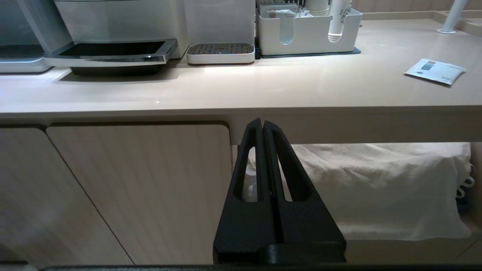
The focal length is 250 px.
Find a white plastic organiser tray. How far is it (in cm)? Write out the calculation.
Pixel: (307, 34)
Edge pixels: (309, 17), (310, 53)
Apparent size = √((310 − 309)² + (53 − 17)²) = 36 px
Actual size ≈ 9.6 cm
Depth = focal length × actual size / apparent size = 250 × 9.6 / 36 = 66.7 cm
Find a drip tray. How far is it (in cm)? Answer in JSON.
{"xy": [221, 53], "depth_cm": 66.2}
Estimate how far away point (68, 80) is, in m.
0.621
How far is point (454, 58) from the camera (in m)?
0.670
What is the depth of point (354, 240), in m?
0.822
